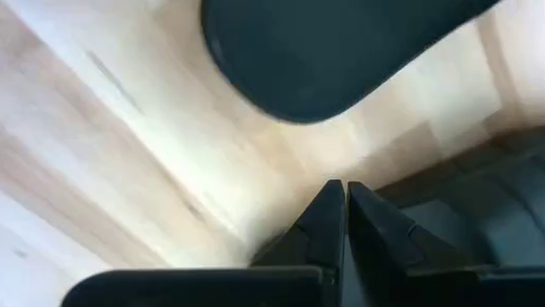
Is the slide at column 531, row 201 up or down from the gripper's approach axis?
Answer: down
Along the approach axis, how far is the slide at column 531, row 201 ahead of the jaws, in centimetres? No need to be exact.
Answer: 5
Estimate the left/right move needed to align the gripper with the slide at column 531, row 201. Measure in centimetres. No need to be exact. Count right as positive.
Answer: 9
